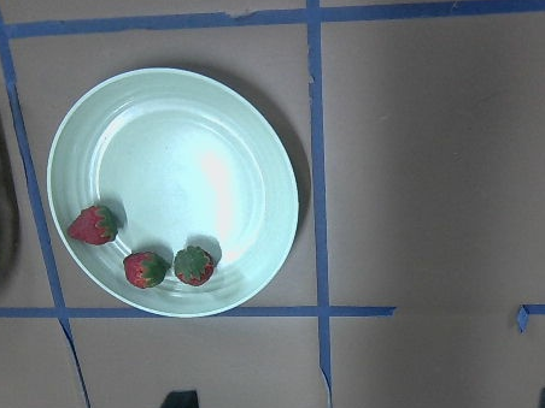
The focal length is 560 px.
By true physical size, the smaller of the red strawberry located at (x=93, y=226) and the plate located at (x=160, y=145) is the red strawberry.
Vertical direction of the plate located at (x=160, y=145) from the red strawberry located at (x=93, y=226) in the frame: up
